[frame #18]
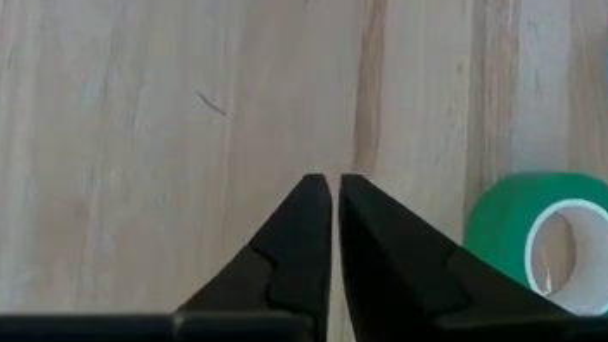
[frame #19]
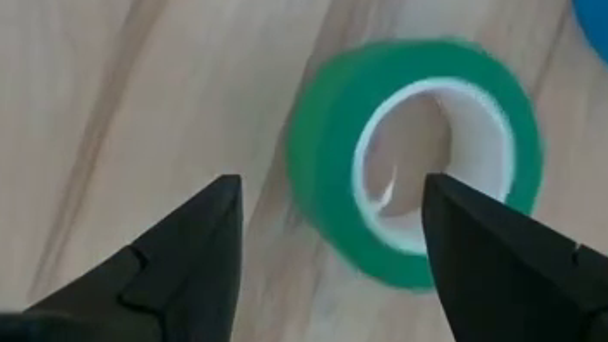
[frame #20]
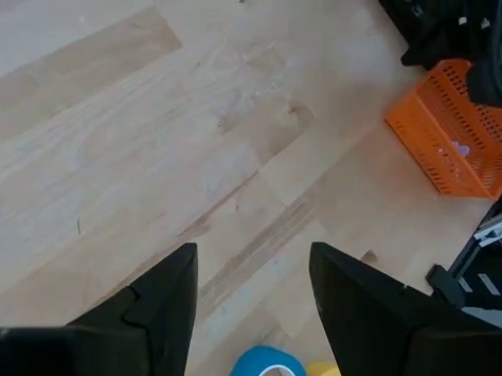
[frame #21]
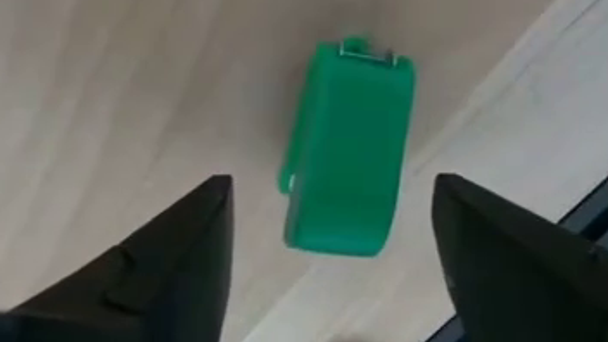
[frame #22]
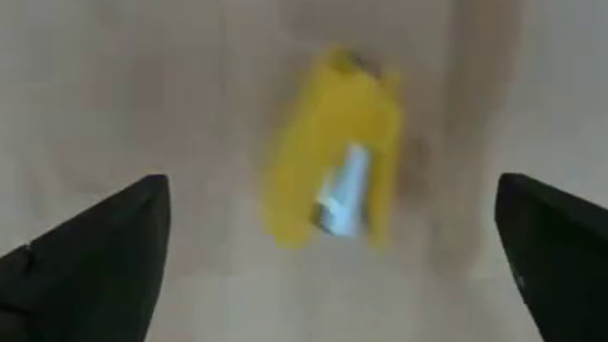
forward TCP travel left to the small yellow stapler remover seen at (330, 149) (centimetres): 0.7
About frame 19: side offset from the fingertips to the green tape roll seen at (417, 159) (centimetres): right: 2.9
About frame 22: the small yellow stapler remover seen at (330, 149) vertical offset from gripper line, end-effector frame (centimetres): up: 0.6
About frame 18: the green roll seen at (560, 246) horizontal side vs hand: right
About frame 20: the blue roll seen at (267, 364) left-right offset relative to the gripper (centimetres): right: 2.7
